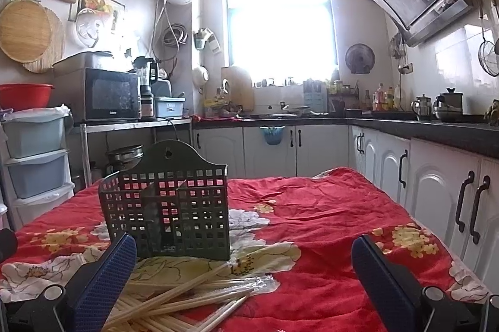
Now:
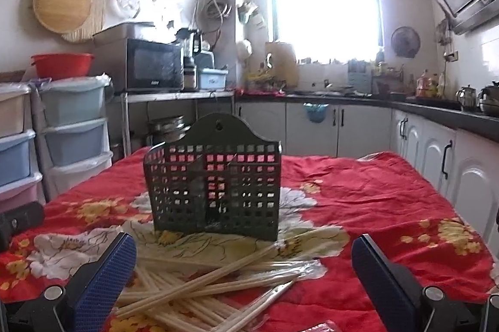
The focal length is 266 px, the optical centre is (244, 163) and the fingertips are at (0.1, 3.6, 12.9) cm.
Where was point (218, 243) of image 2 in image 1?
[172, 265]
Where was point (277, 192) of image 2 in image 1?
[226, 214]
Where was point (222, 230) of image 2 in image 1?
[176, 253]
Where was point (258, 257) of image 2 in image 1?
[211, 276]
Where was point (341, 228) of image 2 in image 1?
[292, 244]
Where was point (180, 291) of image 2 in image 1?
[140, 310]
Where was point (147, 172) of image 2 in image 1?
[103, 200]
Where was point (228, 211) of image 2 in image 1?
[182, 234]
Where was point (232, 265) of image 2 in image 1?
[187, 284]
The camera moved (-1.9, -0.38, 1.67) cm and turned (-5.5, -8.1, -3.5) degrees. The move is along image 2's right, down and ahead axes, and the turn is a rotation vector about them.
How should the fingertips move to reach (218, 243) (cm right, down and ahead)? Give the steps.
Same point in image 1: (172, 265)
Lens distortion: too large to triangulate
Estimated depth ≈ 31.1 cm
Right of the camera ≈ -3.2 cm
Down from the camera ≈ 9.7 cm
Offset = (right, down, depth) - fingertips = (-3.2, 9.7, 31.1) - (0.1, 3.6, 12.9) = (-3.3, 6.1, 18.2) cm
Is that point where the fingertips would close? no
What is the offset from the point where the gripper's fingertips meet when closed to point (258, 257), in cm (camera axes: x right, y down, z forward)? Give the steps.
Same point in image 1: (211, 276)
Lens distortion: too large to triangulate
Estimated depth ≈ 28.5 cm
Right of the camera ≈ 1.6 cm
Down from the camera ≈ 10.5 cm
Offset = (right, down, depth) - fingertips = (1.6, 10.5, 28.5) - (0.1, 3.6, 12.9) = (1.5, 6.9, 15.6) cm
Is that point where the fingertips would close? no
